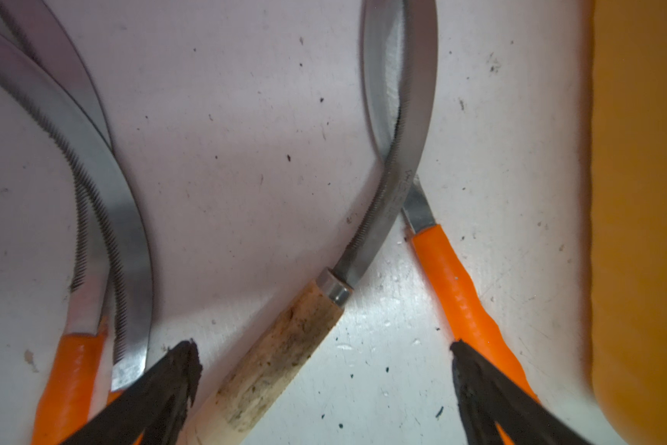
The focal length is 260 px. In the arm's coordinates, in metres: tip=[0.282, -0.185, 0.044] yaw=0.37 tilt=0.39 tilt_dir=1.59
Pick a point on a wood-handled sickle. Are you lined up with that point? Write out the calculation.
Wood-handled sickle: pixel (280, 351)
Going straight down, the gripper lands at: (313, 333)
Offset right in the image: about -0.013 m
Offset up in the image: about -0.007 m
Image right, in the arm's axes = (cos(yaw), sin(yaw)) = (cos(0.37), sin(0.37)) = (0.932, 0.362)
Image up, in the arm's axes = (-sin(yaw), cos(yaw)) = (-0.362, 0.932)
Move = offset right * image right + offset up * image up = -0.013 * (0.932, 0.362) + (-0.007) * (-0.362, 0.932) = (-0.010, -0.011) m
New position = tip + move = (0.282, -0.185) + (-0.010, -0.011) = (0.272, -0.196) m
Distance to move = sqrt((-0.010)^2 + (-0.011)^2) = 0.015 m
Lined up (within 0.02 m)? 0.015 < 0.02, so yes
